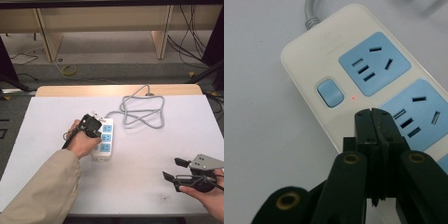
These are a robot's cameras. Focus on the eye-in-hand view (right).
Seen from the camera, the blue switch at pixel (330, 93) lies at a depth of 0.126 m.
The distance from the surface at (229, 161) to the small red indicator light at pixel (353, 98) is 0.107 m.
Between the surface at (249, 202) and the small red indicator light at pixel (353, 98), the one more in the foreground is the small red indicator light at pixel (353, 98).
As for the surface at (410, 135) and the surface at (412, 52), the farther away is the surface at (412, 52).
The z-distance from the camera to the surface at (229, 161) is 0.158 m.
